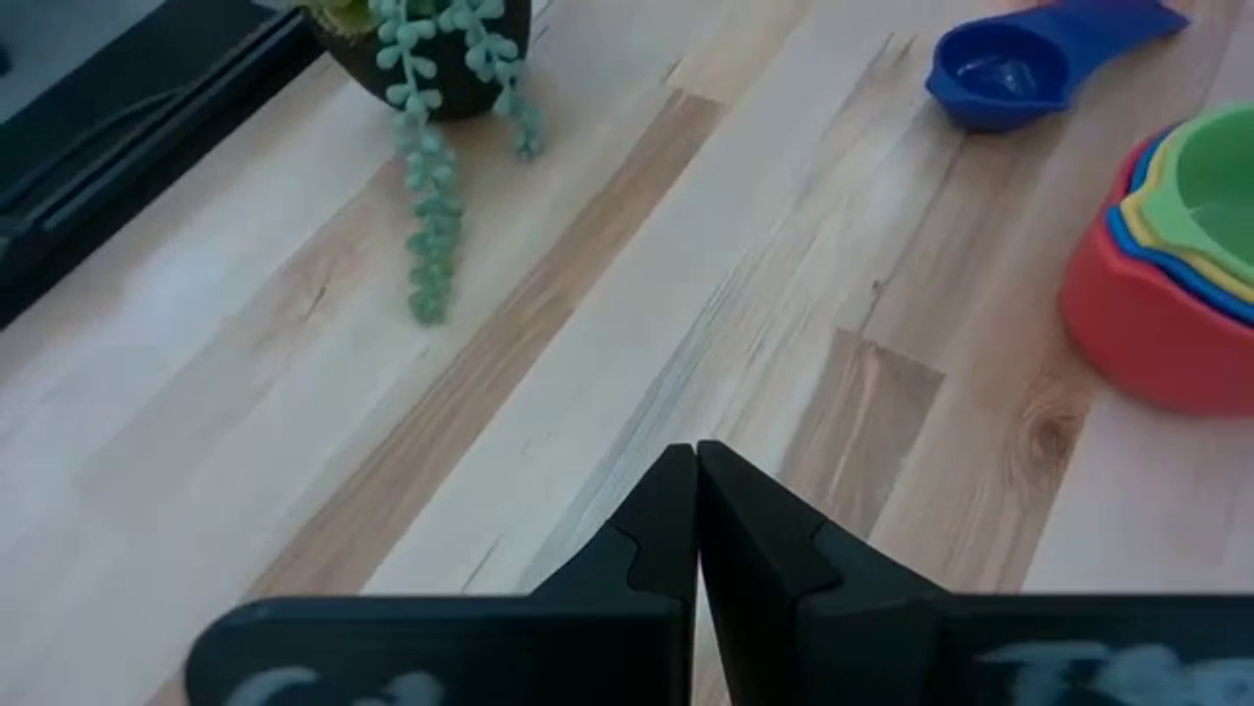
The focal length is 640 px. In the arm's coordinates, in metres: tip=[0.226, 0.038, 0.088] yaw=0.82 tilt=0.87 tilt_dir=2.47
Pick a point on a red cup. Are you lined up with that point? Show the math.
Red cup: at (1168, 350)
Spot straight below the gripper: (696, 583)
Offset right in the image ≈ 0.138 m
Offset up in the image ≈ 0.054 m
Image right, in the arm's axes = (cos(yaw), sin(yaw)) = (cos(0.82), sin(0.82)) = (0.682, 0.731)
Image up, in the arm's axes = (-sin(yaw), cos(yaw)) = (-0.731, 0.682)
Move = offset right * image right + offset up * image up = 0.138 * (0.682, 0.731) + 0.054 * (-0.731, 0.682) = (0.055, 0.138) m
Target = tip + move = (0.226, 0.038) + (0.055, 0.138) = (0.281, 0.176) m
Length of the move = sqrt(0.055^2 + 0.138^2) = 0.149 m
Lined up (within 0.02 m)? 0.149 >= 0.02, so no
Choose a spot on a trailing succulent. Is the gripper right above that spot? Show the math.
Trailing succulent: at (424, 140)
Spot straight below the gripper: (696, 583)
Offset right in the image ≈ -0.108 m
Offset up in the image ≈ 0.178 m
Image right, in the arm's axes = (cos(yaw), sin(yaw)) = (cos(0.82), sin(0.82)) = (0.682, 0.731)
Image up, in the arm's axes = (-sin(yaw), cos(yaw)) = (-0.731, 0.682)
Move = offset right * image right + offset up * image up = -0.108 * (0.682, 0.731) + 0.178 * (-0.731, 0.682) = (-0.204, 0.042) m
Target = tip + move = (0.226, 0.038) + (-0.204, 0.042) = (0.022, 0.080) m
Length of the move = sqrt((-0.204)^2 + 0.042^2) = 0.208 m
Lined up (within 0.02 m)? 0.208 >= 0.02, so no
